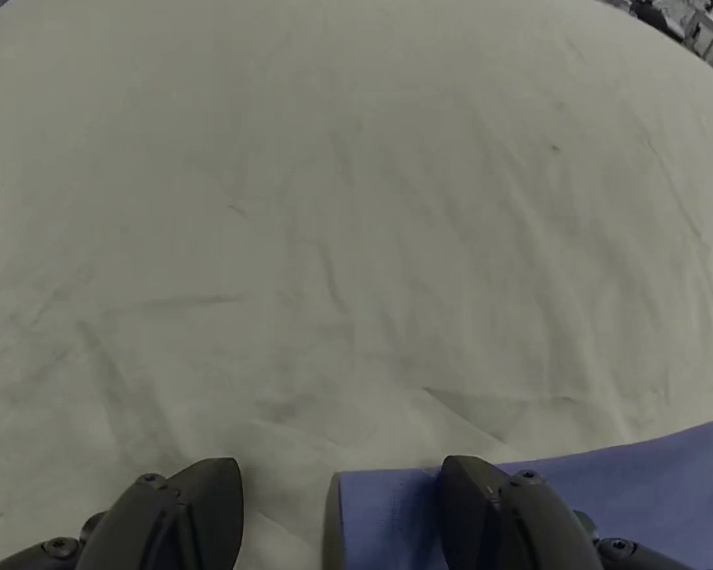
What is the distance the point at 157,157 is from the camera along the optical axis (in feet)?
0.528

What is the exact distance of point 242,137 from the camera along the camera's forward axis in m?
0.171

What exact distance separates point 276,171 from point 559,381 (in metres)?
0.157

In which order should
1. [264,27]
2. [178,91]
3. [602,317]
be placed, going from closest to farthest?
[602,317] < [178,91] < [264,27]

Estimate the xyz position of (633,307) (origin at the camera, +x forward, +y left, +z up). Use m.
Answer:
(0.150, -0.138, -0.010)

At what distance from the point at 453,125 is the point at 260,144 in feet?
0.349

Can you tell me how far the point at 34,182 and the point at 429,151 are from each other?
21.8 cm

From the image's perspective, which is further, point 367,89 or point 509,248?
point 367,89

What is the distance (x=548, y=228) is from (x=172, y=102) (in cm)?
21.7

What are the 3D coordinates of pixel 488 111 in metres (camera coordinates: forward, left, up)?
(0.203, -0.082, 0.107)

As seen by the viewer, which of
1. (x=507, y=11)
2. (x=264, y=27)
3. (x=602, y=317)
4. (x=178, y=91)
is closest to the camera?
(x=602, y=317)

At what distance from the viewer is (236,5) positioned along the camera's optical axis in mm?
258

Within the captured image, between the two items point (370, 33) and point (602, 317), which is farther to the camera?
point (370, 33)

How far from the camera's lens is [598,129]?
0.217 meters

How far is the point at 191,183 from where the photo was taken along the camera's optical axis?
0.158 metres

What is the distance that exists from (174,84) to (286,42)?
8.6cm

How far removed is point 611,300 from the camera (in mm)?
150

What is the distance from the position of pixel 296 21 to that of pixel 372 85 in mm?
113

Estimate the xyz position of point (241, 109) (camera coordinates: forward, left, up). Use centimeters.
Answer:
(18.1, 6.2, 9.8)

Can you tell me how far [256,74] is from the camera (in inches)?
7.85

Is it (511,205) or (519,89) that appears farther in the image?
(519,89)

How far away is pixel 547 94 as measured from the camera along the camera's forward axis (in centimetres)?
22.5

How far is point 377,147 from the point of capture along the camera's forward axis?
0.176 meters
